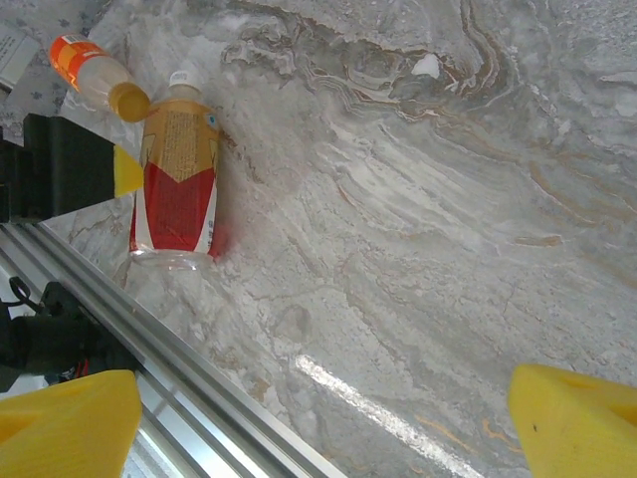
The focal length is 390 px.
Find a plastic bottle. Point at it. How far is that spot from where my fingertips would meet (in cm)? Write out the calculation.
Where the fingertips would meet: pixel (324, 386), depth ≈ 9.3 cm
Plastic bottle: pixel (101, 79), depth ≈ 43.0 cm
Ahead = object depth - fingertip depth = 43.0 - 9.3 = 33.7 cm
Right of the fingertips ≈ -24.6 cm
Down from the fingertips ≈ -21.4 cm
Total distance = √(ahead² + right² + down²) = √(33.7² + (-24.6)² + (-21.4)²) = 46.9 cm
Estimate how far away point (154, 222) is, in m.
0.30
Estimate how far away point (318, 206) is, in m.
0.31
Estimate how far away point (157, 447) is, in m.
0.36
